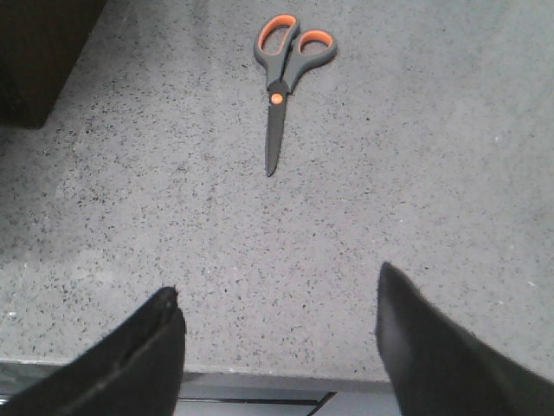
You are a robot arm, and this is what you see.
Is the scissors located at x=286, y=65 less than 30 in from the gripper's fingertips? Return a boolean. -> true
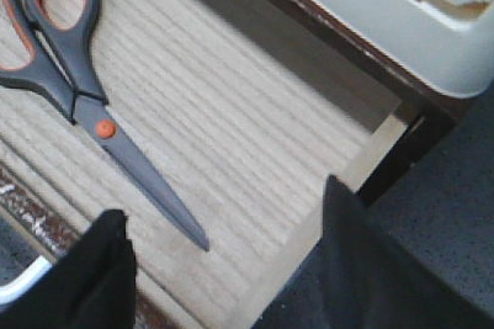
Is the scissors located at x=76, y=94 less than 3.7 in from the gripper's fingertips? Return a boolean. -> false
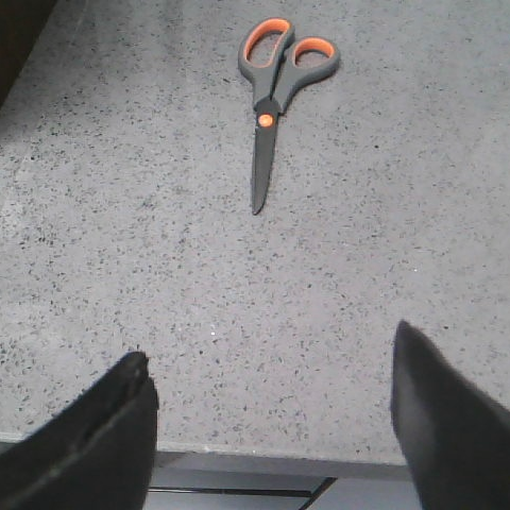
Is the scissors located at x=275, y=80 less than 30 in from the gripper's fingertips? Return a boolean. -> true
